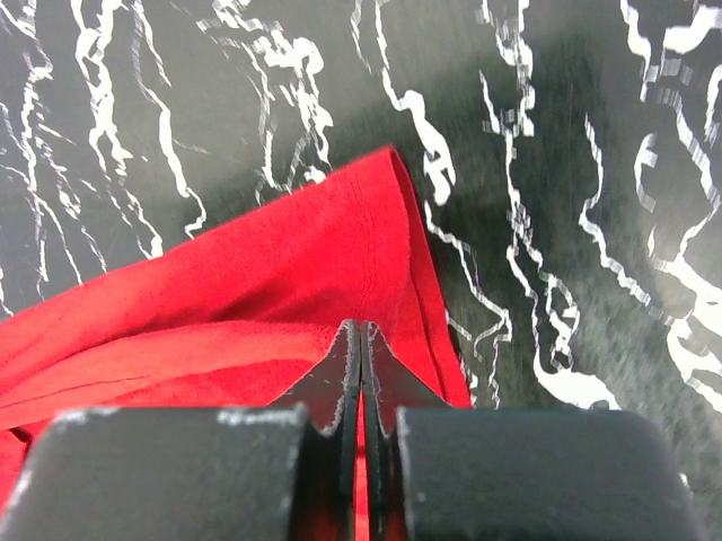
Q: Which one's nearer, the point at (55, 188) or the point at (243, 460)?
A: The point at (243, 460)
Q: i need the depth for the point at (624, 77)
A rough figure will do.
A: ~179 mm
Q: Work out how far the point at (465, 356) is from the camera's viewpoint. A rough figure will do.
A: ~212 mm
